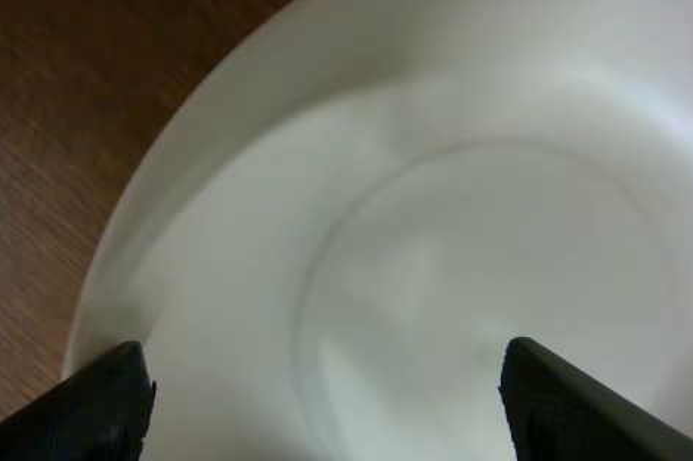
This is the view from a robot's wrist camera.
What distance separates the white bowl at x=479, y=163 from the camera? 13.4 cm
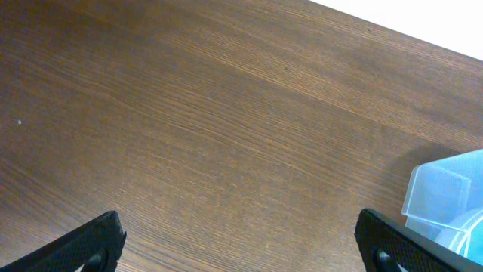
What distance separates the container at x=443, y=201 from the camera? 31.2 cm
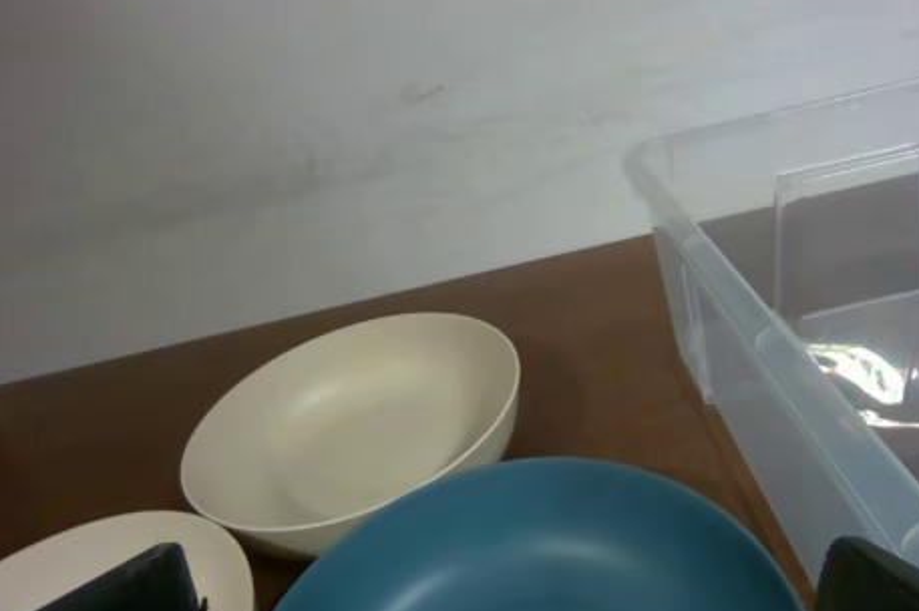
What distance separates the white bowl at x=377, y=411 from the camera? 45.1 cm
